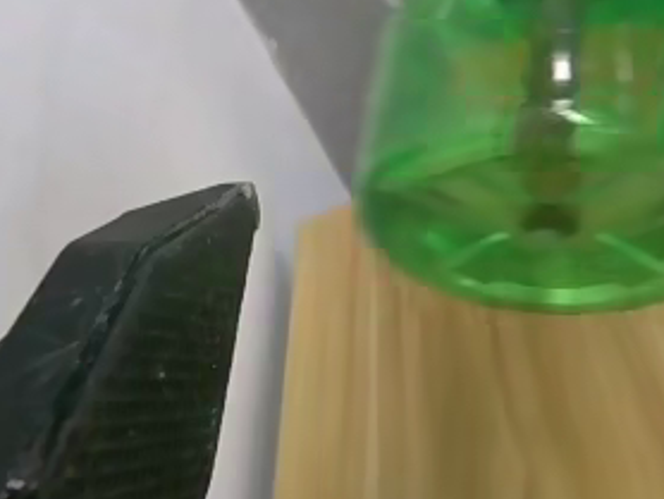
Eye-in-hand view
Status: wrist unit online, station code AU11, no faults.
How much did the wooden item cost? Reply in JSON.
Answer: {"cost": null, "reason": "can't tell from the photo"}
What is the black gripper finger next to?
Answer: A wooden block or board
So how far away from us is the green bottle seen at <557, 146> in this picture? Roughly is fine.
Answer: I'd estimate 9 cm.
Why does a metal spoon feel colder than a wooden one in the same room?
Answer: Metal conducts heat away from your hand faster than wood does.
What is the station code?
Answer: AU11
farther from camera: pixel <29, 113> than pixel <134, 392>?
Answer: Yes.
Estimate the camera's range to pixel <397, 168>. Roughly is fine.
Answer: Maybe 10 cm.
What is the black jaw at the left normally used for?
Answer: Gripping objects
